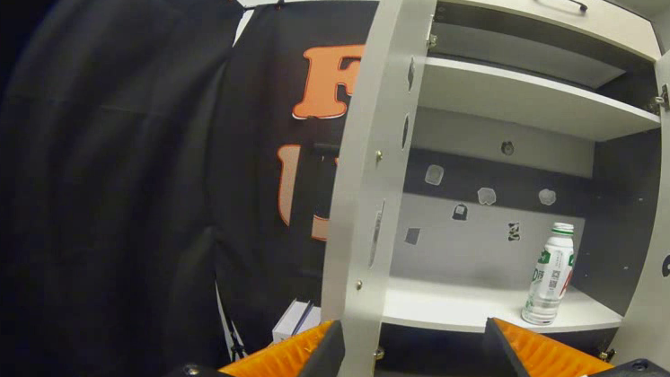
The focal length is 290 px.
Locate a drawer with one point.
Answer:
(552,4)

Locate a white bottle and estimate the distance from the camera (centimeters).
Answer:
(550, 274), 33.0 centimeters

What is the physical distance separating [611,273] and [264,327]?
109.0 cm

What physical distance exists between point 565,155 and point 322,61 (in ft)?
2.698

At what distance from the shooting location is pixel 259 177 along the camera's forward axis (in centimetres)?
95.1

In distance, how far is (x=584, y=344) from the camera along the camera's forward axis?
34.4 cm

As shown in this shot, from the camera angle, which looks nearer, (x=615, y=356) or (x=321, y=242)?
(x=615, y=356)

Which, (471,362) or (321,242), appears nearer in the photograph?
(471,362)

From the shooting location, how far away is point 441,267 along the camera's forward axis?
631 mm

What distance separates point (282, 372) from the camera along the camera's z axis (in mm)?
93

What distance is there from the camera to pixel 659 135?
261 mm

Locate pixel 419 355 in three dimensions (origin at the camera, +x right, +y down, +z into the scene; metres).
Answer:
(0.154, 0.409, 0.502)

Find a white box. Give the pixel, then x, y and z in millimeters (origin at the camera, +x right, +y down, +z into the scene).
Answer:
(295, 320), at (-89, 271, 478)

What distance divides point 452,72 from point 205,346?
1159mm

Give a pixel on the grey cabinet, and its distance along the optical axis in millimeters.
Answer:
(534, 99), 404 millimeters

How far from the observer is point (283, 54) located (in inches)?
37.40

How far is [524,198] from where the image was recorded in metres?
0.570

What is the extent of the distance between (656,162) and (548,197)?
0.300 m

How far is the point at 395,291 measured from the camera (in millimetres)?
504

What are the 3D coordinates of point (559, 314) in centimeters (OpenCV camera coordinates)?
(39.0, 27.4, 35.7)

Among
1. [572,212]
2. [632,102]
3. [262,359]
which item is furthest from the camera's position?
[572,212]
